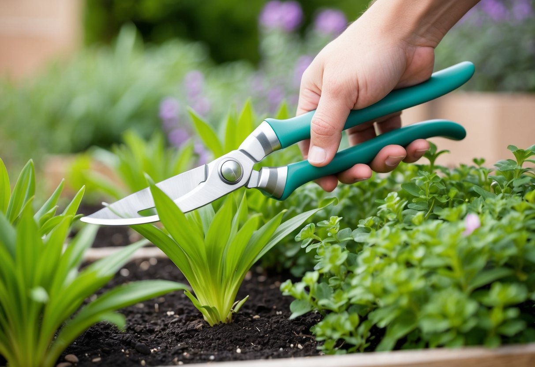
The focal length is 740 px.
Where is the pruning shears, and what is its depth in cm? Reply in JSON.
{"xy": [284, 136], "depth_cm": 42.9}
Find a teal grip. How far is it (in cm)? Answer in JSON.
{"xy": [381, 107], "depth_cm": 44.2}
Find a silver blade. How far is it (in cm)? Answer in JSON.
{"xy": [146, 201], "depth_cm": 40.6}
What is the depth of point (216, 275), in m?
0.409
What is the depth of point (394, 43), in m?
0.436
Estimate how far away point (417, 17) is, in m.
0.438
